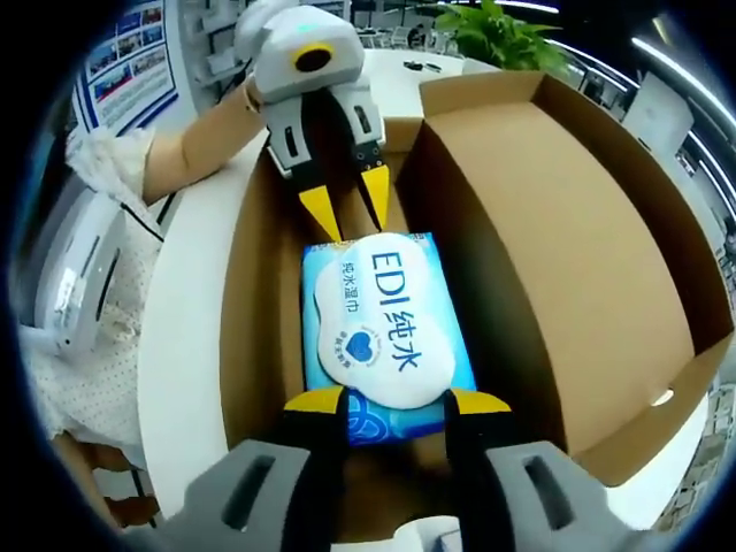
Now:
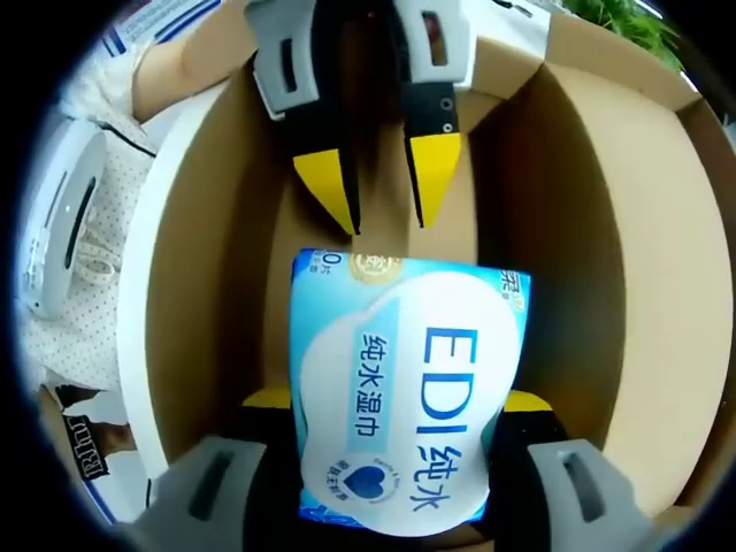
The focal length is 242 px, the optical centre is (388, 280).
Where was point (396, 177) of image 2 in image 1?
[352, 218]
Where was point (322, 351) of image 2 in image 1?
[329, 284]
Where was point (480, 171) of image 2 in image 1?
[406, 202]
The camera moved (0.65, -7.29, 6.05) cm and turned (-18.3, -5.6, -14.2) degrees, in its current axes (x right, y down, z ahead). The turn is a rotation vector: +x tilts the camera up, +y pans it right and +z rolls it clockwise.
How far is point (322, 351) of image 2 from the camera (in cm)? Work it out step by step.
In image 1: (329, 284)
Lens distortion: small
Without the rotation = (329, 284) rotated by (18.3, 5.6, 14.2) degrees = (362, 193)
Disparity in y = 193 - 351 = -158 px
Pixels from centre = 193 - 280 = -87 px
Depth = (focal length × move down - pixels from centre × move ahead) / disparity = (242 × (-7.29) - (-87) × 6.05) / (-158) = (-1764.18 - (-526.35)) / (-158) = -1237.83 / (-158) = 7.8 cm
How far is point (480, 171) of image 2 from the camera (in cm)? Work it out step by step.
In image 1: (406, 202)
Lens distortion: too large to triangulate
Depth by eye ≈ 15.7 cm
